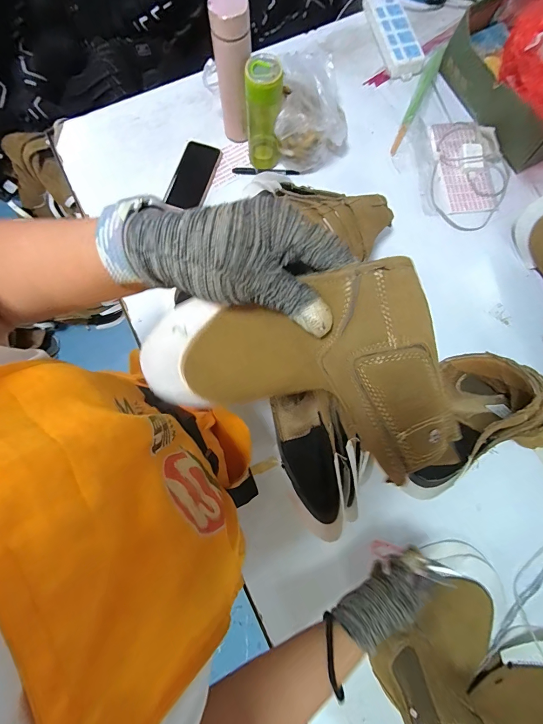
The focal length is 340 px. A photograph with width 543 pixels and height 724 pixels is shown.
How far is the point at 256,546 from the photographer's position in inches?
22.98

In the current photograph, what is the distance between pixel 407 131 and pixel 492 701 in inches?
41.81

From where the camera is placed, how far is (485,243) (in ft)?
2.350

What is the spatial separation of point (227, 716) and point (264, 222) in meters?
0.450

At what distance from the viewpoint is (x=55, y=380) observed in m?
0.245

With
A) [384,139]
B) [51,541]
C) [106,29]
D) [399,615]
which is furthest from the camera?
[106,29]

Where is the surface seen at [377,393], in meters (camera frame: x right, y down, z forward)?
(0.068, 0.020, 0.215)

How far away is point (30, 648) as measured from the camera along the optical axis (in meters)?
0.150

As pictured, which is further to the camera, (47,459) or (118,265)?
(118,265)

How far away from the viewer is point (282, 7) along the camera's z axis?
1.399m

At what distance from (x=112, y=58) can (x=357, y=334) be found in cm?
154.3

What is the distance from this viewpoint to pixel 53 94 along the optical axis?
49.24 inches

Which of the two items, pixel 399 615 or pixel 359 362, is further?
pixel 399 615

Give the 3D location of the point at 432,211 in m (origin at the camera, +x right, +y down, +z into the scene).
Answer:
(0.348, -0.324, 0.726)

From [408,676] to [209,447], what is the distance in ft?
1.349

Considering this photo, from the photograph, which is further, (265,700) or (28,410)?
(265,700)

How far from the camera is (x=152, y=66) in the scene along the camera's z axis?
124.0cm

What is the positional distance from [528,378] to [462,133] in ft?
2.006

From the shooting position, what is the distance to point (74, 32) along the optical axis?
128.3 cm

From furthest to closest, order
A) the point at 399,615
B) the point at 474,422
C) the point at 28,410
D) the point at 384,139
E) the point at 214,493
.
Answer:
the point at 384,139, the point at 474,422, the point at 399,615, the point at 214,493, the point at 28,410

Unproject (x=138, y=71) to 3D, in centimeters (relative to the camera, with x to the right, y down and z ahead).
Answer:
(-48.7, -105.7, 122.8)

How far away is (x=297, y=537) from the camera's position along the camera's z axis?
1.917 ft

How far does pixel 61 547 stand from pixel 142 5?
1.845 metres
